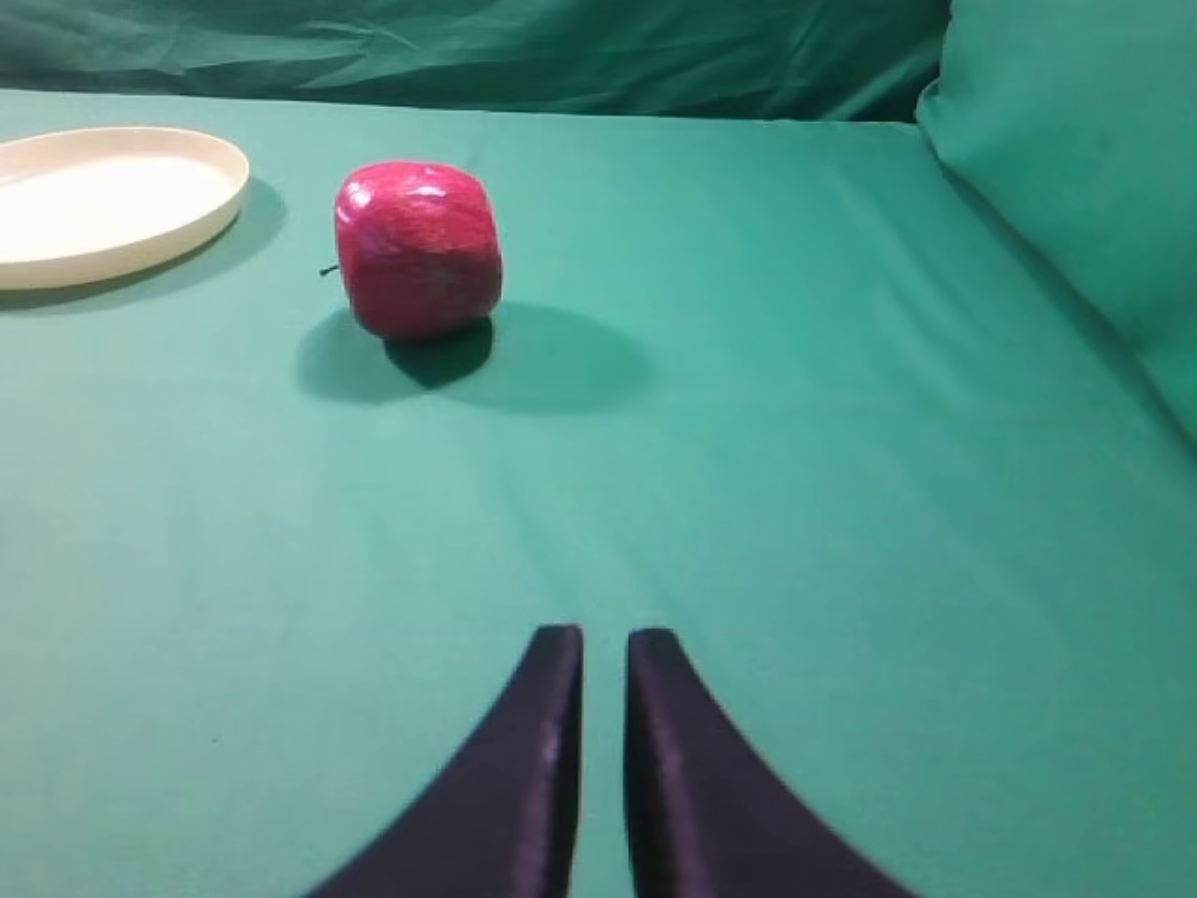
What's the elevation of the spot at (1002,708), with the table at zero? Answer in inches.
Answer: 0.0
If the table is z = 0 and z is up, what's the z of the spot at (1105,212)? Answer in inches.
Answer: 2.1
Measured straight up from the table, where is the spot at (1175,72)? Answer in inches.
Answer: 4.7
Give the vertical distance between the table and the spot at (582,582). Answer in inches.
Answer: 0.0
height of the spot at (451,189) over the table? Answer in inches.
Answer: 2.9
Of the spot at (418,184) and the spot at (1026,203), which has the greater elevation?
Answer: spot at (418,184)
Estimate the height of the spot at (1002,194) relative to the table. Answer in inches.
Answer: 0.8
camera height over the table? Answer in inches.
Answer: 9.1
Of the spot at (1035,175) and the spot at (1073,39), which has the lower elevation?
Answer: spot at (1035,175)
